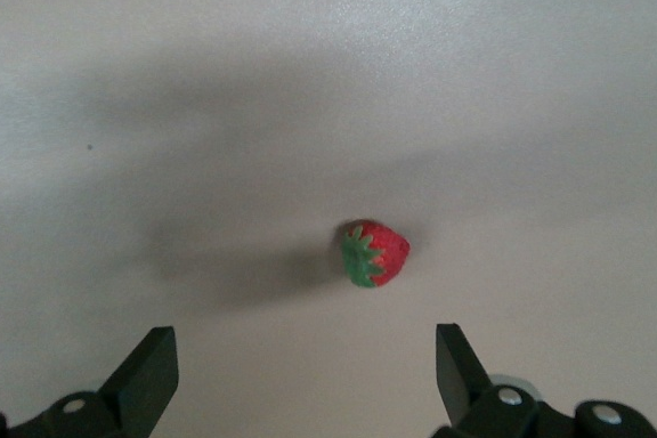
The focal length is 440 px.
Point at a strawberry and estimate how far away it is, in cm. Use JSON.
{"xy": [374, 251], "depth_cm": 21.0}
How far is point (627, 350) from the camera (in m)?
0.26
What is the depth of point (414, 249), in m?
0.24
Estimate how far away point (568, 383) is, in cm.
26.8
